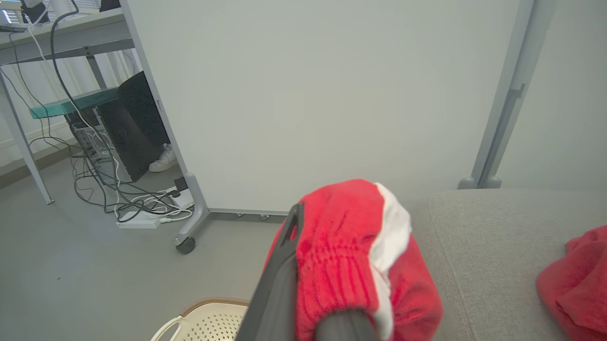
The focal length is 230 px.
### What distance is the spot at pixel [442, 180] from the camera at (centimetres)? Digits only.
72.5

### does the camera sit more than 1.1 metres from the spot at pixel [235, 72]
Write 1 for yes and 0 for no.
0

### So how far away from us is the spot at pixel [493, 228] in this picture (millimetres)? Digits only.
343

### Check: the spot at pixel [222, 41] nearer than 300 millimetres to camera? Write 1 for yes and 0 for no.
0

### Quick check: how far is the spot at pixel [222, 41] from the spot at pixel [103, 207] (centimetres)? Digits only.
113.2

